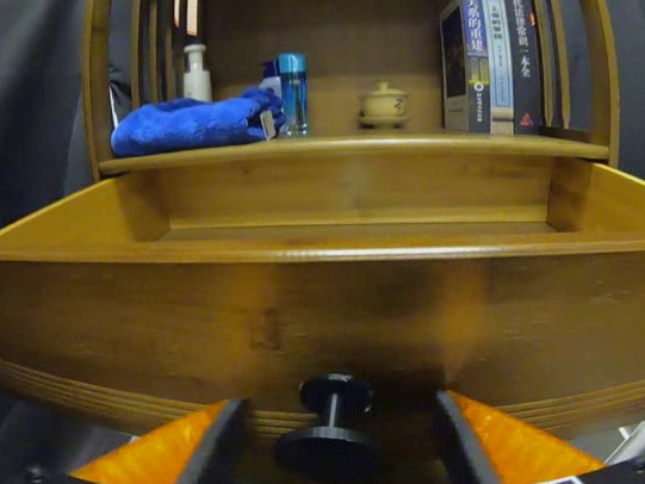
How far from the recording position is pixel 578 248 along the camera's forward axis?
122 mm

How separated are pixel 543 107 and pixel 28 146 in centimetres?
114.5

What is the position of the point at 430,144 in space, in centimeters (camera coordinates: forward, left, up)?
(34.2, -10.0, 10.4)

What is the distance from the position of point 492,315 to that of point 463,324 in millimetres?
12

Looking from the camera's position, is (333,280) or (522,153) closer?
(333,280)

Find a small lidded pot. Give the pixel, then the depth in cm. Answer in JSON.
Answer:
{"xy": [384, 104], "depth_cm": 58.0}

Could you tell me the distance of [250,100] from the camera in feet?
1.328

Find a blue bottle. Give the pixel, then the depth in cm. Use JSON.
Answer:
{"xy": [292, 95], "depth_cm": 58.4}

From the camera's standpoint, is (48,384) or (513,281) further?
(48,384)

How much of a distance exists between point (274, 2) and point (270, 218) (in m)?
0.509

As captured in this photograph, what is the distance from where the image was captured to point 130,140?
1.258ft

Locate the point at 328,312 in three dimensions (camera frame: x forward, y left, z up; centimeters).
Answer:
(14.1, -0.2, -3.0)

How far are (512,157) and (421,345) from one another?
387mm

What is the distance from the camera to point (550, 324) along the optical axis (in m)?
0.136

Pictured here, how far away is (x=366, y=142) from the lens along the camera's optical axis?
0.351 m

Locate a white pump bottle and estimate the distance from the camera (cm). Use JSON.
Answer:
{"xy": [196, 73], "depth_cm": 56.1}

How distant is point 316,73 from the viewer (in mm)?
664

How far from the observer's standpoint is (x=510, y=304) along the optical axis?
13.3cm

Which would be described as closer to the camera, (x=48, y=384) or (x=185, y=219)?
(x=48, y=384)

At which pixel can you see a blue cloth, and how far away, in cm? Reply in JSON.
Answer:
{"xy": [191, 124], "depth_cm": 37.2}

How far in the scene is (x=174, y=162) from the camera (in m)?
0.378

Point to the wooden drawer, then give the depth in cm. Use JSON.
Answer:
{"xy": [185, 321], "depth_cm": 15.1}
